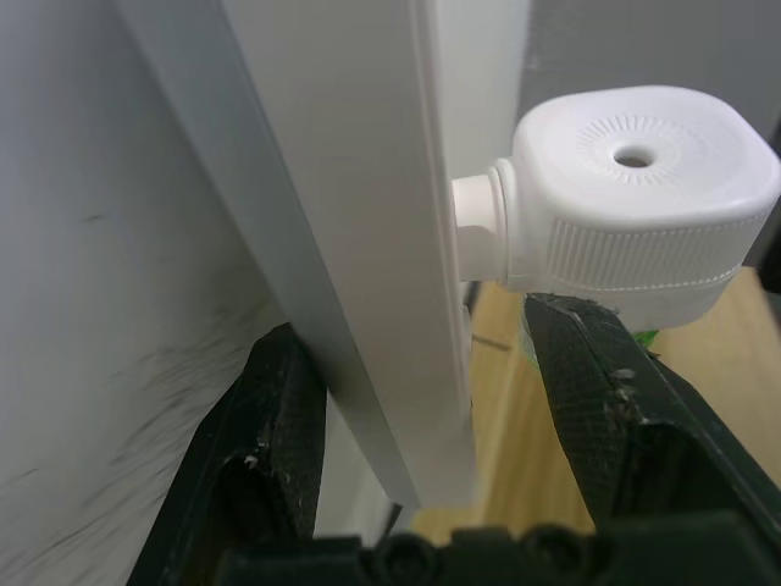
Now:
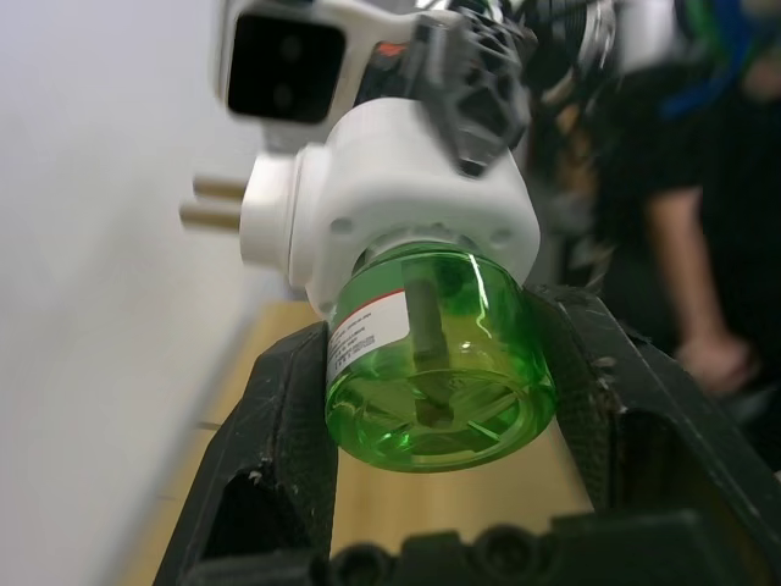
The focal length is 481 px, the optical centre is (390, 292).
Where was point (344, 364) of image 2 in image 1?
moved
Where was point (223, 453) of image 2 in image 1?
on the gripper
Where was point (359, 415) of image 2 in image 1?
moved
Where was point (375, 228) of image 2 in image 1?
moved
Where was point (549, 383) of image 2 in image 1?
on the gripper
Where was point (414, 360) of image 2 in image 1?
moved
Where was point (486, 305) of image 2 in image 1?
moved
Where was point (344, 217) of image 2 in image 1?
moved
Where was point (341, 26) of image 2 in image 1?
out of view
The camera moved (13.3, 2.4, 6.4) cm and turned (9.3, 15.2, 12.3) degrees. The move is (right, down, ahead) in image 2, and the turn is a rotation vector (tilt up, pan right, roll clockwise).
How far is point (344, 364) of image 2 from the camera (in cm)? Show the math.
Same point in image 1: it moved, so can't triangulate
Estimated depth ≈ 8.1 cm
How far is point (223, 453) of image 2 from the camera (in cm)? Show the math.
Same point in image 1: it moves with the camera, so can't triangulate
Estimated depth ≈ 6.5 cm
